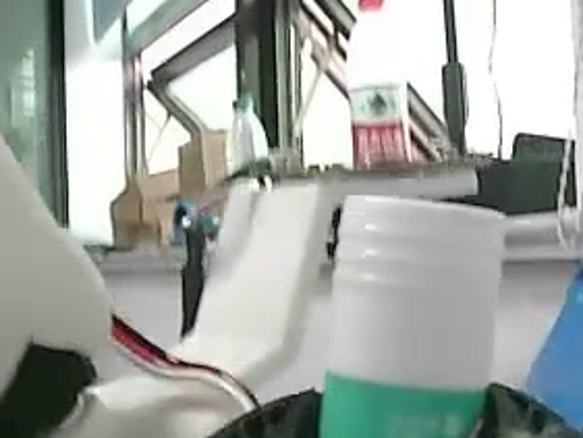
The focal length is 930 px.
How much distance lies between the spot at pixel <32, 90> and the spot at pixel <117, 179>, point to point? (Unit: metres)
The segment joining the spot at pixel <32, 90> and the spot at pixel <117, 179> has a length of 0.32 m.
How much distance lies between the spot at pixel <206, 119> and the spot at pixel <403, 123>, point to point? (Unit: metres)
The segment joining the spot at pixel <206, 119> and the spot at pixel <403, 123> has a length of 0.97 m.
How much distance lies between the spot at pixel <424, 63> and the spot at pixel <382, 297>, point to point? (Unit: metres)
The segment joining the spot at pixel <424, 63> and the spot at pixel <382, 297> has a length of 1.01 m.
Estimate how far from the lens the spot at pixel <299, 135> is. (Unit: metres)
The spot at pixel <299, 135> sits 1.47 m from the camera.
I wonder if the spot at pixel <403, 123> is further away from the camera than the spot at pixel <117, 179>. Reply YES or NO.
NO.
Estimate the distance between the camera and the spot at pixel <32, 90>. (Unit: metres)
The spot at pixel <32, 90> is at a depth of 2.41 m.
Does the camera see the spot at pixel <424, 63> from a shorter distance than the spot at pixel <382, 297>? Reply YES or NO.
NO.
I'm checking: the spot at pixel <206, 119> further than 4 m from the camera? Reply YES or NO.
NO.
